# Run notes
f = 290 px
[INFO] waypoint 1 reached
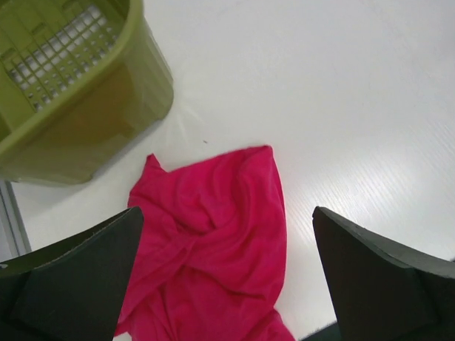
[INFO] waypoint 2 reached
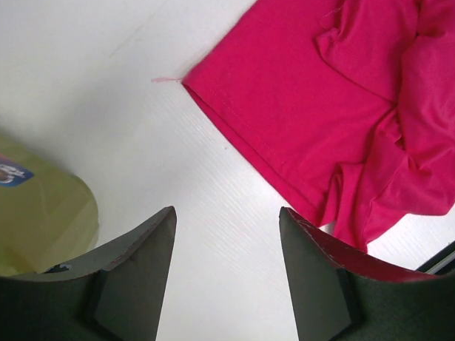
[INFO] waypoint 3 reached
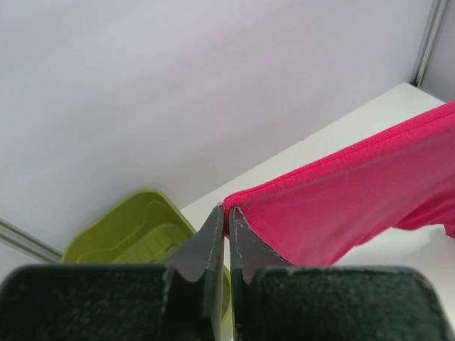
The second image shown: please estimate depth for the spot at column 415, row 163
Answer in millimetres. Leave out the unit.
315
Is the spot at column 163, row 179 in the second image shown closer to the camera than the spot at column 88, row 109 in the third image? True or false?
true
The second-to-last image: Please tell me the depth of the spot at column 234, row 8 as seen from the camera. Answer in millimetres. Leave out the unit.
271
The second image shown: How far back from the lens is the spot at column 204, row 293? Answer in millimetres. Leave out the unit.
361
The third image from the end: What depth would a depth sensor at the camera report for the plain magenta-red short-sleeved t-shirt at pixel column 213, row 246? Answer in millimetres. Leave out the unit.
334
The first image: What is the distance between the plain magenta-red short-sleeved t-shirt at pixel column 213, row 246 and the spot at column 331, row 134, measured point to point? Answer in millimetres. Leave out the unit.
201
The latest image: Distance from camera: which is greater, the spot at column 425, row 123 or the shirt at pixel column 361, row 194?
shirt at pixel column 361, row 194
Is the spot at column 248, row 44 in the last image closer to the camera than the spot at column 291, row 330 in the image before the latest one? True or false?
false
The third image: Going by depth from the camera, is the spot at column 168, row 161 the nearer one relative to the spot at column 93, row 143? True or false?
false
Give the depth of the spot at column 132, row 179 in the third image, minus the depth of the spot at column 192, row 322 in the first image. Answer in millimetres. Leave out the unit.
377
